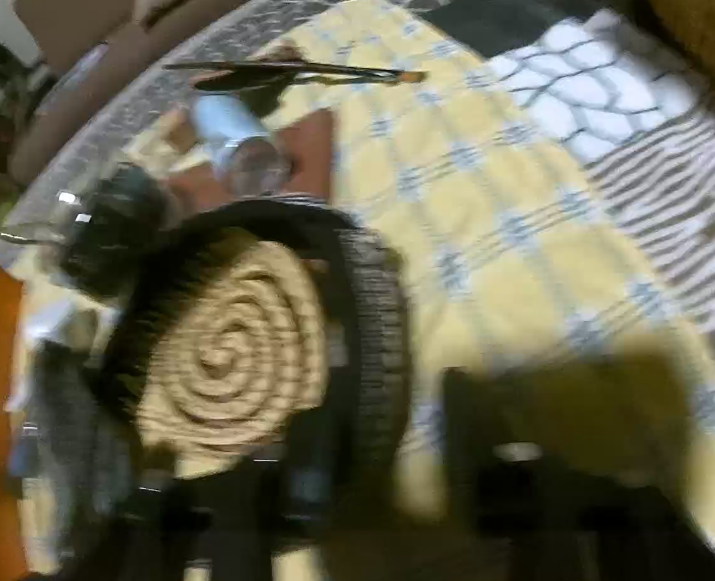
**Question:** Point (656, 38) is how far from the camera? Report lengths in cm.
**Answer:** About 14.3cm.

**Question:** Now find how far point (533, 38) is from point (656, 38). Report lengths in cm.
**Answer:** About 8.2cm.

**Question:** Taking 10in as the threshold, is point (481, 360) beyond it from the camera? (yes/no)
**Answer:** No.

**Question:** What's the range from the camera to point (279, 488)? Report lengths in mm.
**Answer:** About 74mm.

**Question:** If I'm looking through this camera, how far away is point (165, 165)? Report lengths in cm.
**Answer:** About 25.6cm.

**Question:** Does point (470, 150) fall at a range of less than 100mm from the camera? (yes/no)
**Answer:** No.

